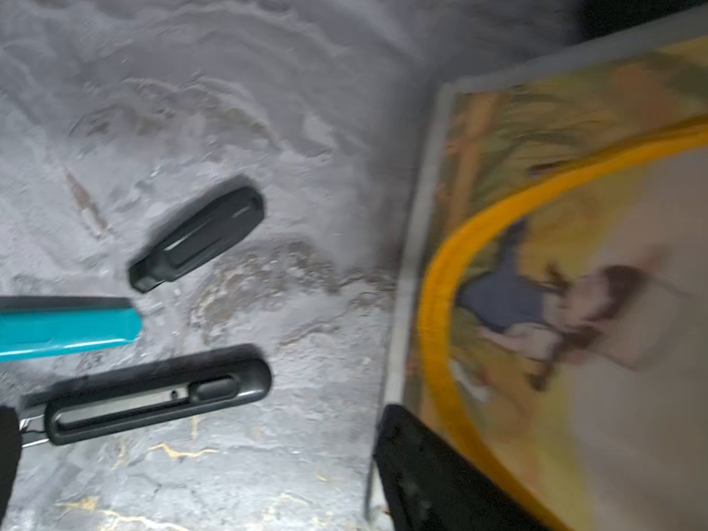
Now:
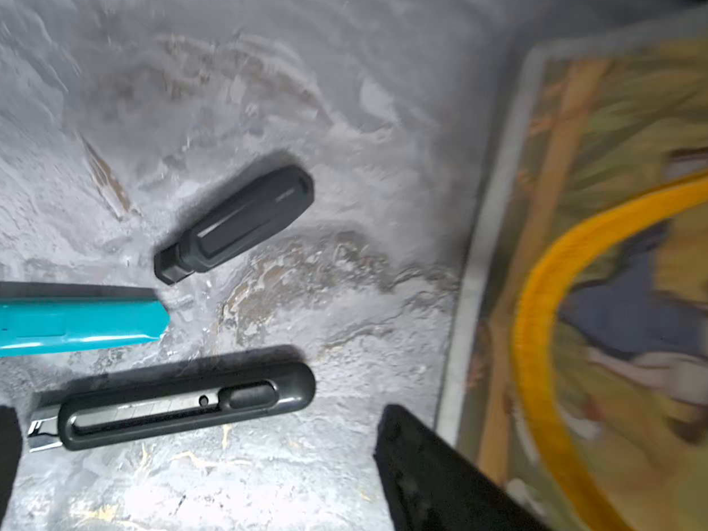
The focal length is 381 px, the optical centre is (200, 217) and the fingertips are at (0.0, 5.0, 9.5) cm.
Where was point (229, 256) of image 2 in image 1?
[194, 266]
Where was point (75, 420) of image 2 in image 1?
[59, 417]
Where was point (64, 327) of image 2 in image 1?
[49, 334]
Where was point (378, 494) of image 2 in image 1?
[334, 476]
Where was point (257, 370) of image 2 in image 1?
[220, 367]
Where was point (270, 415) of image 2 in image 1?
[233, 406]
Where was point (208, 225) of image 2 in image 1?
[175, 240]
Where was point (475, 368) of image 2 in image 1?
[411, 358]
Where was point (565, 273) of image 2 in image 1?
[456, 266]
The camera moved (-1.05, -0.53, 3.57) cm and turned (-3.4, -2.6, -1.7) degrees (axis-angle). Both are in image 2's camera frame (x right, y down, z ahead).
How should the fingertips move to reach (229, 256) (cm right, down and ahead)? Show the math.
In image 1: (194, 266)
Lens distortion: small
With the camera's turn undone = (194, 266) rotated by (3.4, 2.6, 1.7) degrees = (210, 243)
Shift in x = 210 - 229 = -19 px
Pixels from centre = 210 - 200 = 10 px
Depth = (focal length · move right - pixels from centre · move ahead) / shift = (381 · (-1.05) - 10 · 3.57) / (-19) = (-400.05 - 35.7) / (-19) = -435.75 / (-19) = 22.9 cm
Right of the camera ≈ 1.7 cm
Down from the camera ≈ 2.2 cm
From the fingertips = (right, down, depth) - fingertips = (1.7, 2.2, 22.9) - (0.0, 5.0, 9.5) = (1.7, -2.8, 13.4) cm
Between the fingers? no
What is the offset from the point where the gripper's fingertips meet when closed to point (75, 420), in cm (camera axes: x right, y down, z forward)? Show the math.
In image 1: (59, 417)
Lens distortion: small
With the camera's turn undone = (59, 417) rotated by (3.4, 2.6, 1.7) degrees = (77, 382)
Shift in y = 382 - 420 = -38 px
Pixels from centre = 382 - 217 = 165 px
Depth = (focal length · move down - pixels from centre · move ahead) / shift = (381 · (-0.53) - 165 · 3.57) / (-38) = (-201.93 - 589.05) / (-38) = -790.98 / (-38) = 20.8 cm
Right of the camera ≈ -6.9 cm
Down from the camera ≈ 10.4 cm
From the fingertips = (right, down, depth) - fingertips = (-6.9, 10.4, 20.8) - (0.0, 5.0, 9.5) = (-6.9, 5.4, 11.3) cm
Between the fingers? no
